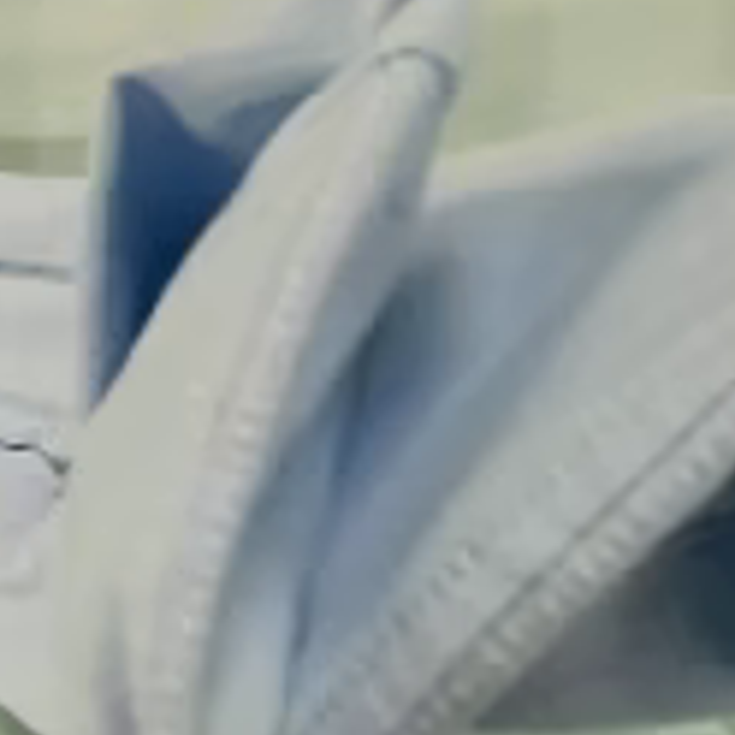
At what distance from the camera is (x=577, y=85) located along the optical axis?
0.353 m

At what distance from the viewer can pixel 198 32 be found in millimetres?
395

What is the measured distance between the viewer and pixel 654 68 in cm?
34.5

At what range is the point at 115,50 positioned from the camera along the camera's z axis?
0.406m
